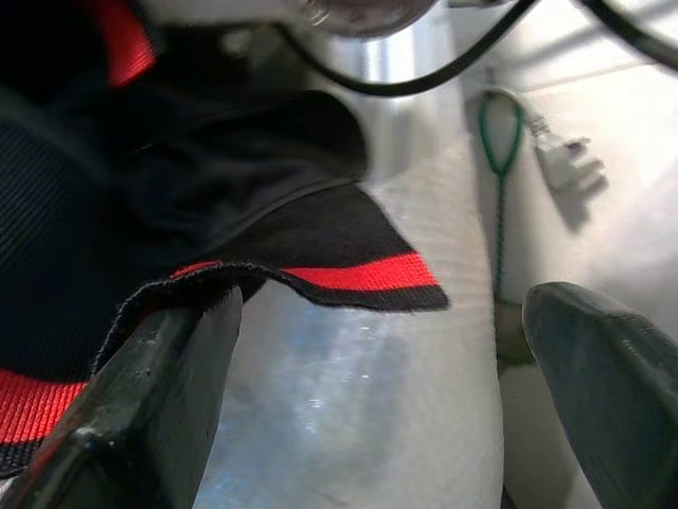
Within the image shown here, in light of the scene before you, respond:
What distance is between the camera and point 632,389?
0.064 m

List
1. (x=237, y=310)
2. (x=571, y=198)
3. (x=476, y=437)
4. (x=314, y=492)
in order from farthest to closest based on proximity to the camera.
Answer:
(x=571, y=198) → (x=476, y=437) → (x=314, y=492) → (x=237, y=310)

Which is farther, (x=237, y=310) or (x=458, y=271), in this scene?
(x=458, y=271)

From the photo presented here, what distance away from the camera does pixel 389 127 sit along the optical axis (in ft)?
0.731

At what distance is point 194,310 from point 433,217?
0.588 ft

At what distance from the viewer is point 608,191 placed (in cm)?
32.0

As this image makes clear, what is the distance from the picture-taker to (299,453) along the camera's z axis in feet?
0.501

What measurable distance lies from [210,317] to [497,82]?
0.351 m

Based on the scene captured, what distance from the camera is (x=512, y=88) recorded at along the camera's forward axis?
349mm

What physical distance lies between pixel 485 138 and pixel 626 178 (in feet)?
0.381

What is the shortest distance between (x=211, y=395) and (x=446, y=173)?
19.6cm

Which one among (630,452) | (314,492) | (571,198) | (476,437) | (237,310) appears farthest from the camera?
(571,198)

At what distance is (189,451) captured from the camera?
6.9 centimetres

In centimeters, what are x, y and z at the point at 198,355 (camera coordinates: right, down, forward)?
(-2.4, 1.7, 7.1)

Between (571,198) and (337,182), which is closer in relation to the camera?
(337,182)

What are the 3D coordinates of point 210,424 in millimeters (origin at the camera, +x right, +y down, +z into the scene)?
(-25, 32, 80)

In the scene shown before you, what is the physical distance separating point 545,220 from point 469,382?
199 mm

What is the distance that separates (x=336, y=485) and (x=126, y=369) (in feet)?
0.403

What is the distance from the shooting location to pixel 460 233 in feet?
0.779

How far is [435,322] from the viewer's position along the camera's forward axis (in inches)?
8.54

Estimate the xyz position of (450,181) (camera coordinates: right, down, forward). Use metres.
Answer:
(0.060, -0.039, 0.243)

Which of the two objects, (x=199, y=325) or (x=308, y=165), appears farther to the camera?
(x=308, y=165)

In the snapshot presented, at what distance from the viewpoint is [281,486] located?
14.6 centimetres
